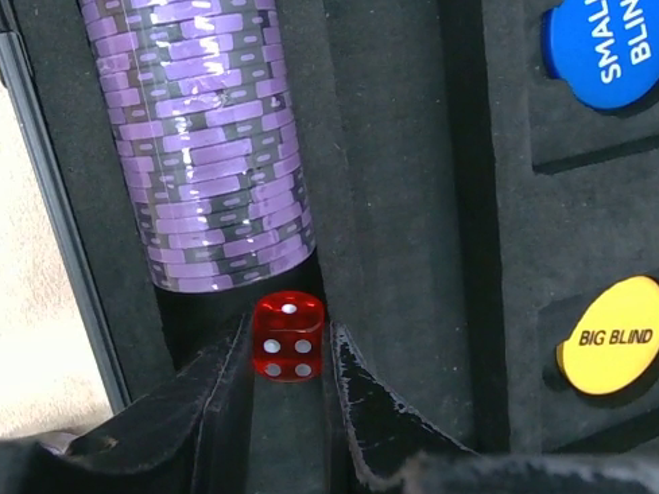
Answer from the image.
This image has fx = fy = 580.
(1) How distant is the spot at pixel column 76, row 170 from the spot at pixel column 239, row 146? (in cm)
Solution: 4
(2) How far off is the spot at pixel column 76, row 170 from whoever took this picture? (in cm)
Solution: 12
(3) How far into the scene is the spot at pixel column 131, row 249, counting from the camera? (in cm)
Solution: 13
(4) distance from the spot at pixel column 321, row 39 to the spot at pixel column 131, row 249? (in cm)
Solution: 6
(5) I want to know how far the spot at pixel column 59, row 167 is from the camera. (in cm)
Solution: 12
